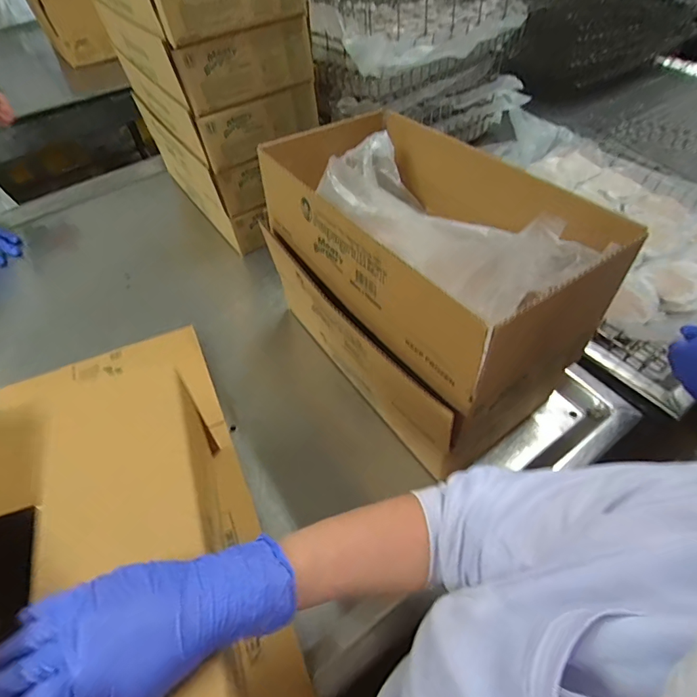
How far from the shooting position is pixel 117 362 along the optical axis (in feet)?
2.19

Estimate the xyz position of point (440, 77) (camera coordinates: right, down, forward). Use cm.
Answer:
(17.6, -51.7, 81.5)

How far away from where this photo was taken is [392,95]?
30.48 inches

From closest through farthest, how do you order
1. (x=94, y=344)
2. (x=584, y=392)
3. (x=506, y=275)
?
(x=506, y=275), (x=584, y=392), (x=94, y=344)

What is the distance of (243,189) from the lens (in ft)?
2.51

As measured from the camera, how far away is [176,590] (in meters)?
0.25

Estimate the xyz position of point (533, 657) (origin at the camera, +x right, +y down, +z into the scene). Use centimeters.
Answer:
(7.7, 13.0, 17.9)

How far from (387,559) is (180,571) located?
13.9 centimetres

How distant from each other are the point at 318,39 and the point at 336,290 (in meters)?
0.58

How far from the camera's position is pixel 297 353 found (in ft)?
2.41

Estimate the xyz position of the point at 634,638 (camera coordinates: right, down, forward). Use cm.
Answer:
(11.4, 11.5, 17.0)

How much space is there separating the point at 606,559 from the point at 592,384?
448mm

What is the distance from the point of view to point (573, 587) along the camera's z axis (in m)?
0.22

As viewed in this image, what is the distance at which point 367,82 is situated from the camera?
734 millimetres

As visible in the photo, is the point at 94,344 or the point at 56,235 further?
the point at 56,235

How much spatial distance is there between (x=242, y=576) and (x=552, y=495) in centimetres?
20.8

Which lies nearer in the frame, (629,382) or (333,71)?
(629,382)

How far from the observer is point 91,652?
21.9 cm

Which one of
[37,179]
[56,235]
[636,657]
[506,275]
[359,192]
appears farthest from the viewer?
[37,179]

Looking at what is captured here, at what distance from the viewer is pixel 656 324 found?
65.2 cm

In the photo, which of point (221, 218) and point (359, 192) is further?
point (221, 218)

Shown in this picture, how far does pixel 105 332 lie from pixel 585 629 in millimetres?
849

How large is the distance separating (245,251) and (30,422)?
54.7 centimetres
